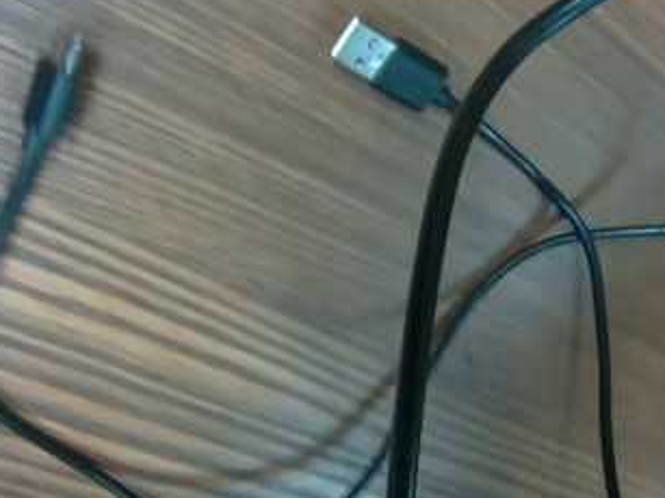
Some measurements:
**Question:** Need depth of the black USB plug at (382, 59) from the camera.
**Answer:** It's 18.2 centimetres away.

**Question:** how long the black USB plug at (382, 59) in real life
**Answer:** close to 3.2 centimetres

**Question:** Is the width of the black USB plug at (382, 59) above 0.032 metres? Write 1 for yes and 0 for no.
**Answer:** 0

